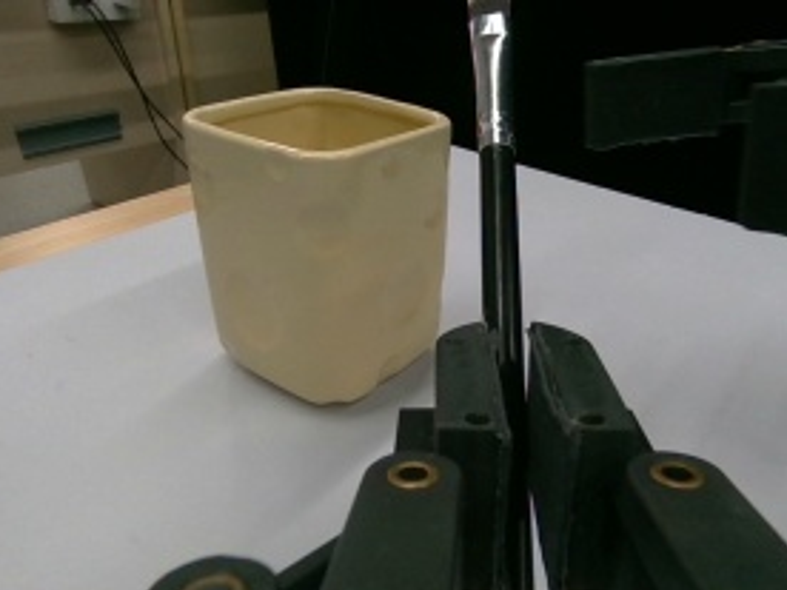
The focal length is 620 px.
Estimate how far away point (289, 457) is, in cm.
23.7
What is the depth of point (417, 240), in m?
0.246
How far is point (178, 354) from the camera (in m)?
0.288
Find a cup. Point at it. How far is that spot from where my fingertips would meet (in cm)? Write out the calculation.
Where the fingertips would meet: pixel (498, 383), depth ~ 11.4 cm
Cup: pixel (317, 161), depth ~ 19.6 cm
Ahead = object depth - fingertip depth = 19.6 - 11.4 = 8.2 cm
Right of the fingertips ~ -5.0 cm
Down from the fingertips ~ -6.5 cm
Total distance = sqrt(ahead**2 + right**2 + down**2) = sqrt(8.2**2 + (-5.0)**2 + (-6.5)**2) = 11.6 cm
